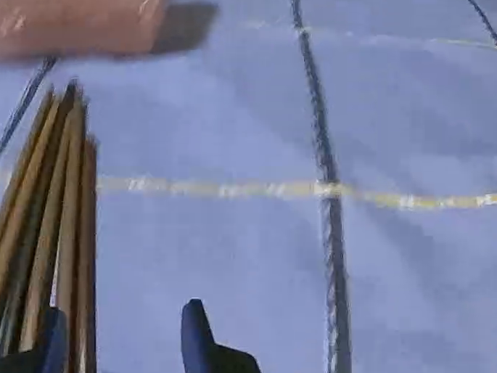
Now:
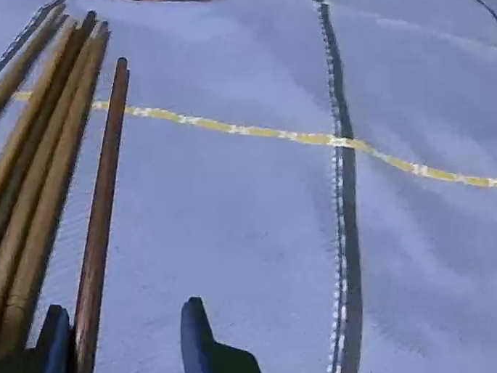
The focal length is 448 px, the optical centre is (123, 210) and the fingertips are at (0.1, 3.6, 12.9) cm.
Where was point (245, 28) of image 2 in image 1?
[227, 76]
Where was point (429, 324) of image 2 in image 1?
[421, 354]
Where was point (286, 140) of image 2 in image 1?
[273, 196]
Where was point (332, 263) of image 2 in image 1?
[322, 317]
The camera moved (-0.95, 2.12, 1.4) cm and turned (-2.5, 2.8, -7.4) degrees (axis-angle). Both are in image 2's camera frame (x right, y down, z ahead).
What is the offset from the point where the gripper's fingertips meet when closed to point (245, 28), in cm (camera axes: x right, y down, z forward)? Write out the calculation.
In image 1: (227, 76)
Lens distortion: too large to triangulate
Depth: about 22.1 cm
Right of the camera: about 6.6 cm
Down from the camera: about -9.8 cm
Offset = (right, down, depth) - fingertips = (6.6, -9.8, 22.1) - (0.1, 3.6, 12.9) = (6.5, -13.4, 9.2) cm
Between the fingers? no
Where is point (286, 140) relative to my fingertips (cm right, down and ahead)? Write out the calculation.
In image 1: (273, 196)
Lens distortion: too large to triangulate
Depth: about 16.8 cm
Right of the camera: about 6.5 cm
Down from the camera: about -2.8 cm
Offset = (right, down, depth) - fingertips = (6.5, -2.8, 16.8) - (0.1, 3.6, 12.9) = (6.4, -6.4, 3.9) cm
Between the fingers? no
